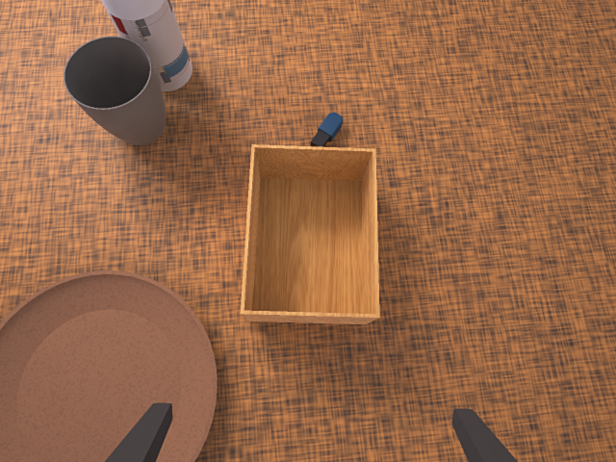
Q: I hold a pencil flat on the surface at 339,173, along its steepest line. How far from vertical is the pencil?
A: 0 deg
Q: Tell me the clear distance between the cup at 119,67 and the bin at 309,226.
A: 101 mm
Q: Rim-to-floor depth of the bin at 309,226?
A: 67 mm
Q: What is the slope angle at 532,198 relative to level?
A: 0 deg
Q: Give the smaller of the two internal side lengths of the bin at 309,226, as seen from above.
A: 105 mm
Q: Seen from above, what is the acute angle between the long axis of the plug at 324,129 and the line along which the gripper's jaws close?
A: 58 deg
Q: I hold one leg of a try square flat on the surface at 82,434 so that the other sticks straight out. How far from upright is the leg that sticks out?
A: 0 deg
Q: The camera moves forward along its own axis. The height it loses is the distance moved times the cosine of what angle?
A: 17 deg
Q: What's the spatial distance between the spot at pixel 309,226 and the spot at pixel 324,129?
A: 104 mm
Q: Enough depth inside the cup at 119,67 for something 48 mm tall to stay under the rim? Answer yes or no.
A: yes
